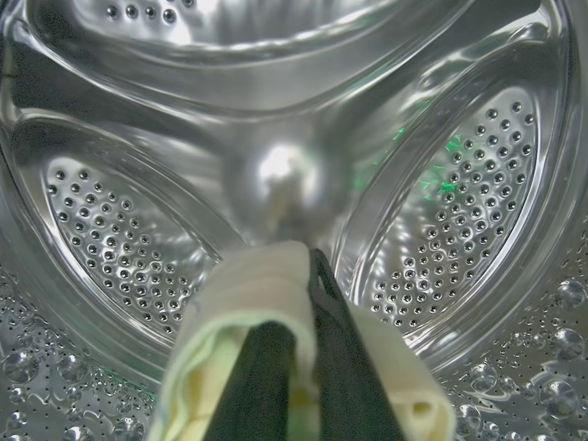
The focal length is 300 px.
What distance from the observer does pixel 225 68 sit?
218mm

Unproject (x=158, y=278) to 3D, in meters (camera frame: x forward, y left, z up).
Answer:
(0.299, 0.132, -0.057)

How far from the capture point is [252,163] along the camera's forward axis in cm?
24.8

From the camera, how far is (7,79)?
21.9 centimetres

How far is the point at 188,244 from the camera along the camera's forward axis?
286 mm

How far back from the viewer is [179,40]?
0.213 metres

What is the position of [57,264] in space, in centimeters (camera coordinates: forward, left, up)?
(27.5, 21.5, -4.0)

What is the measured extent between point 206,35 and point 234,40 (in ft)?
0.068

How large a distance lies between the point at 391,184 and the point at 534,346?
0.579 feet

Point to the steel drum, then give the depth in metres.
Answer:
(125, 233), 0.281 metres

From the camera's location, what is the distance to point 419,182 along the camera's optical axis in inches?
9.83

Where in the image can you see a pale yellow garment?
[254,288]

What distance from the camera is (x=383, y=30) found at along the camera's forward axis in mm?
205

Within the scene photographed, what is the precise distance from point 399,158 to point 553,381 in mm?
205

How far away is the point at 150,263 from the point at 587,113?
389 mm

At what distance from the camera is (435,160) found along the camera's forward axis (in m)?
0.243
